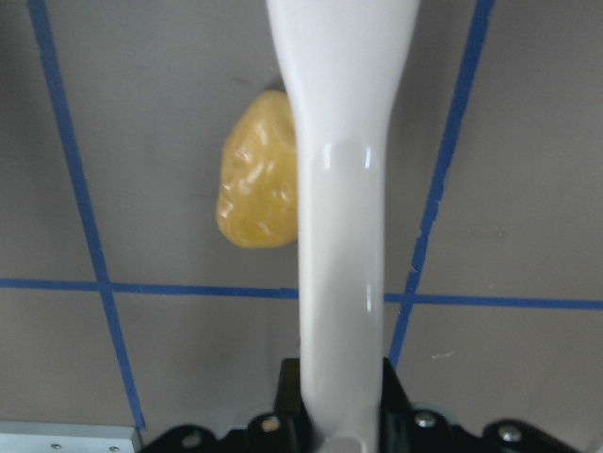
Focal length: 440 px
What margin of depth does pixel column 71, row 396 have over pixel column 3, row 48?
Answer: 17.3 cm
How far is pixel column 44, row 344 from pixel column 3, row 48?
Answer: 24.9 cm
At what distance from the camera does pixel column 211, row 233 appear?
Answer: 31.4 cm
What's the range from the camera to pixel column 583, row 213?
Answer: 30.2 cm
